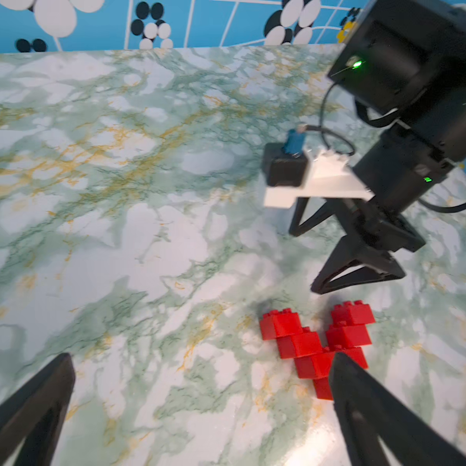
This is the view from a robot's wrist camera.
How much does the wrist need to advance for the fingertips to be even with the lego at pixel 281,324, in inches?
5.1 in in the pointing direction.
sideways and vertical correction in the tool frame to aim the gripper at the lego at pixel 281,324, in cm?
Go 8.7 cm to the right and 12.1 cm down.
